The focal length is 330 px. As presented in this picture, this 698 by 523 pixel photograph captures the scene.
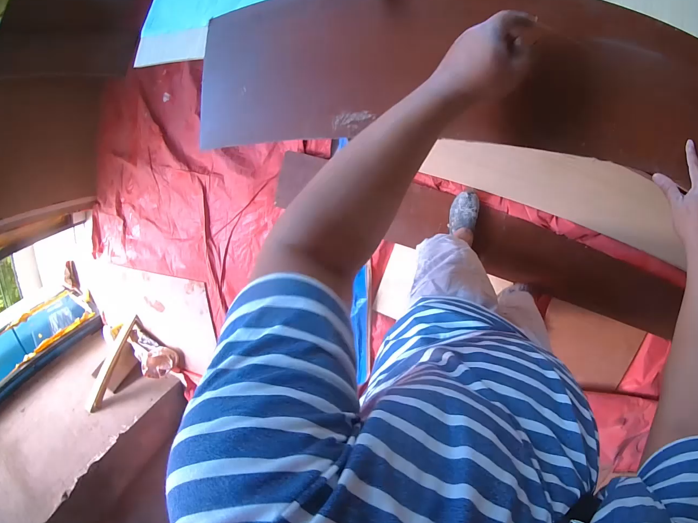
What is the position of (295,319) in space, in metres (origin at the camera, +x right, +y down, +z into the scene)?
(-0.038, 0.040, 0.228)

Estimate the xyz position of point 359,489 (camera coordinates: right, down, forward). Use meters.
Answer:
(0.000, 0.115, 0.140)

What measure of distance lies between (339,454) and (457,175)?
116.0 centimetres

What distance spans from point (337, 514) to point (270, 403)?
71 mm

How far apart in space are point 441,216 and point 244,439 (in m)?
1.174

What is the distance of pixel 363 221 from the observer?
0.972ft

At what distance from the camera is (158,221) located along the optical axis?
1793 mm

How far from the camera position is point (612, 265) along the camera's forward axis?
3.262 feet

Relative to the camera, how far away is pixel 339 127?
0.443m

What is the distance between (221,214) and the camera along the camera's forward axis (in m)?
1.602

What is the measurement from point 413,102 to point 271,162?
1231mm

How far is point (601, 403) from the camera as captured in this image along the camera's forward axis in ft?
3.682

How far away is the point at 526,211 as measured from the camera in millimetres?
1114

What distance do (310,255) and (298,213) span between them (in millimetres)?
38

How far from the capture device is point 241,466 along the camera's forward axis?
0.135 meters

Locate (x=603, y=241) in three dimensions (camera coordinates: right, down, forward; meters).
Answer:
(0.960, -0.090, 0.995)

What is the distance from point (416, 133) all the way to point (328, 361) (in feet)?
0.696

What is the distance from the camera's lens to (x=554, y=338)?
1.194 metres
